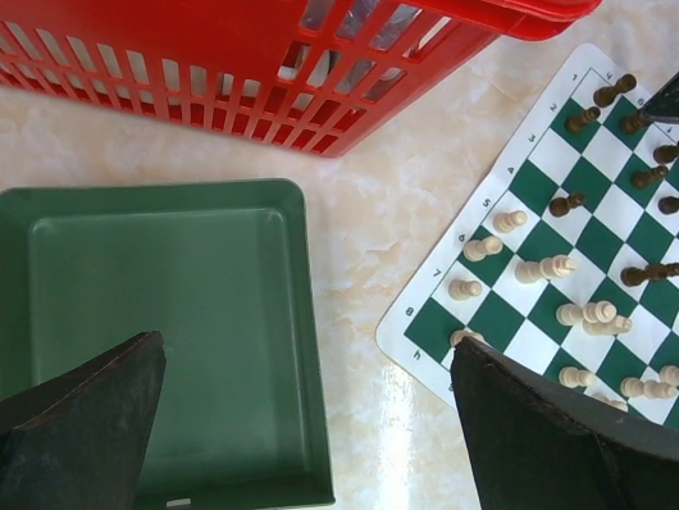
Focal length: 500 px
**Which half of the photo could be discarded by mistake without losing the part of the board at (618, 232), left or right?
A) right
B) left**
B

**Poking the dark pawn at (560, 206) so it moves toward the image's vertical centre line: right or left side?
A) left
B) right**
B

